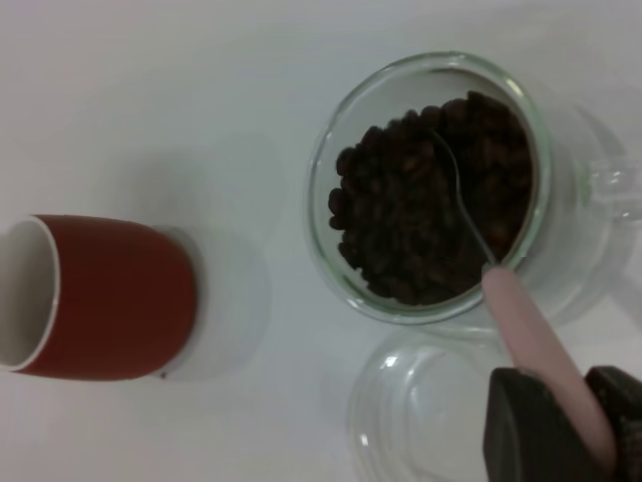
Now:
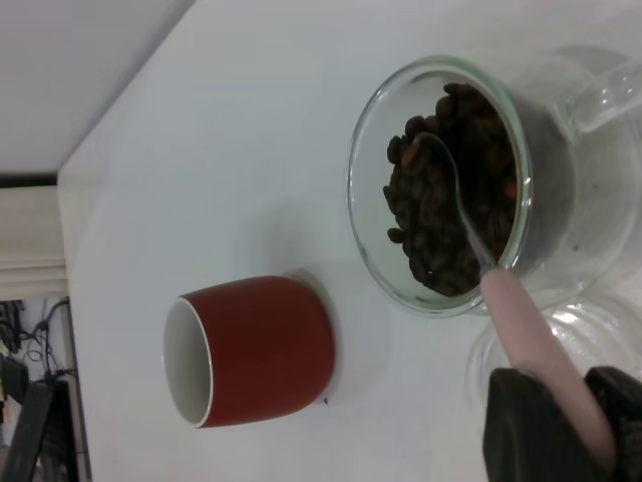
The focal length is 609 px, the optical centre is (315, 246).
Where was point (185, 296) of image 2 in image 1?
[39, 217]
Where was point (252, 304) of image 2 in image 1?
[121, 250]
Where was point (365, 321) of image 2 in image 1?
[241, 304]
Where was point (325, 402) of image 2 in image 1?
[163, 376]
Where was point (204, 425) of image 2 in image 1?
[23, 370]
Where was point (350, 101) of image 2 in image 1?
[299, 71]
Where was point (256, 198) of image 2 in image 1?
[145, 134]
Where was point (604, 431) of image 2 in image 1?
on the gripper
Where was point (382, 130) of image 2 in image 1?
[380, 111]
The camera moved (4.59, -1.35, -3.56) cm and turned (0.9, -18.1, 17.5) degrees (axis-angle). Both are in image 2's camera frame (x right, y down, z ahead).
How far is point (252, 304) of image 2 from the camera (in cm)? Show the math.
Match in image 1: (121, 250)
Lens distortion: small
With the camera's turn undone = (121, 250) rotated by (-0.9, 18.1, -17.5) degrees = (328, 286)
Shift in x = 328 − 252 = 76 px
Pixels from centre = 328 − 315 = 13 px
Depth = (focal length × move right − pixels from centre × move ahead) / shift = (609 × 4.59 − 13 × (-3.56)) / 76 = (2795.31 − (-46.28)) / 76 = 2841.59 / 76 = 37.4 cm
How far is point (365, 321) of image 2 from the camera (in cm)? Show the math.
Match in image 1: (241, 304)
Lens distortion: small
With the camera's turn undone = (241, 304) rotated by (-0.9, 18.1, -17.5) degrees = (455, 305)
Shift in x = 455 − 365 = 90 px
Pixels from centre = 455 − 315 = 140 px
Depth = (focal length × move right − pixels from centre × move ahead) / shift = (609 × 4.59 − 140 × (-3.56)) / 90 = (2795.31 − (-498.4)) / 90 = 3293.71 / 90 = 36.6 cm
